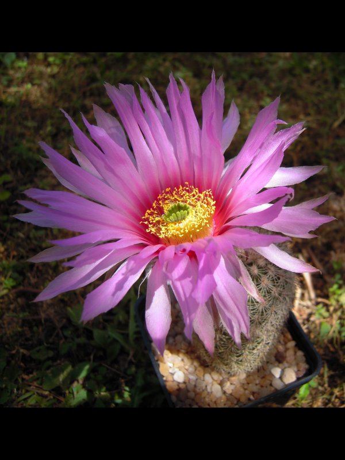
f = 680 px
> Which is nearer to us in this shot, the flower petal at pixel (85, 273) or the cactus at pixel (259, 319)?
flower petal
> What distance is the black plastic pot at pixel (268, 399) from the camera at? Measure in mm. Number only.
292
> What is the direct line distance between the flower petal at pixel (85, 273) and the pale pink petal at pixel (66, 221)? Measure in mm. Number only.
18
